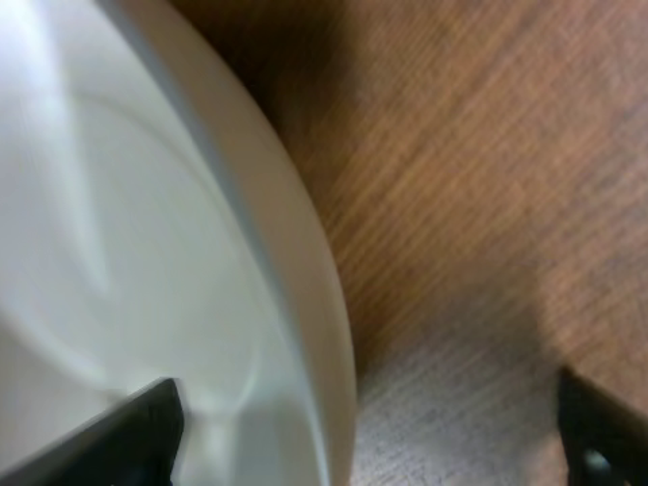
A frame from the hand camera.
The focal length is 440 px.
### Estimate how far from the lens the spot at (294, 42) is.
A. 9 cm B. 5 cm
A

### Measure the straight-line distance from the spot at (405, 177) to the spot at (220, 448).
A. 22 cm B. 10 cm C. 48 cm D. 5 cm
B

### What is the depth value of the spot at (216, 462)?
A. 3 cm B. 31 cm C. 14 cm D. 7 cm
C

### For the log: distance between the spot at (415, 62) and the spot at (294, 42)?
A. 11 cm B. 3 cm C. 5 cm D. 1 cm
B

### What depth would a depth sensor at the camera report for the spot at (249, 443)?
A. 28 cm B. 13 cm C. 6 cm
B

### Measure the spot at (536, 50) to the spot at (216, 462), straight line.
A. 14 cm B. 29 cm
A

